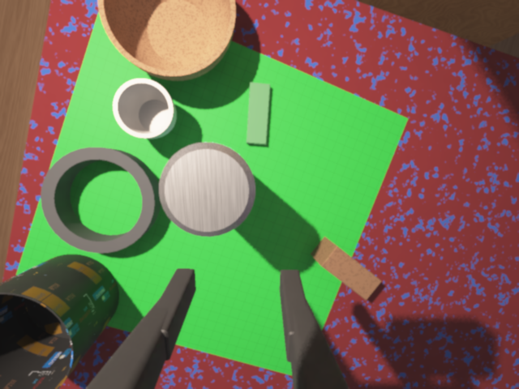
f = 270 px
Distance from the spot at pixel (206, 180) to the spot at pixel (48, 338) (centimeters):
26.7
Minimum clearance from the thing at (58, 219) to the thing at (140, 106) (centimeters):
2.1
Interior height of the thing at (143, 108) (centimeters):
3.6
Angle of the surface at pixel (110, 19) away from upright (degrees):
5
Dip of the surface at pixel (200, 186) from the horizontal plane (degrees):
0
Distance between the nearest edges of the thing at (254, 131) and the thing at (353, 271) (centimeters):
11.9
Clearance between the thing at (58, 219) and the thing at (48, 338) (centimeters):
1.5
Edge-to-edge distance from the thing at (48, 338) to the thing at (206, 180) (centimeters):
12.0
